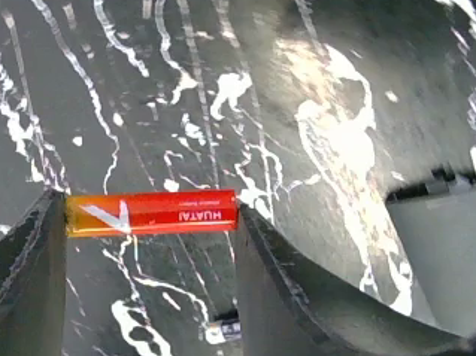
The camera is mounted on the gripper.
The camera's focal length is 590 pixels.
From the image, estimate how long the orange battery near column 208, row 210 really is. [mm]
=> 40
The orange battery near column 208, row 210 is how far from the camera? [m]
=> 0.140
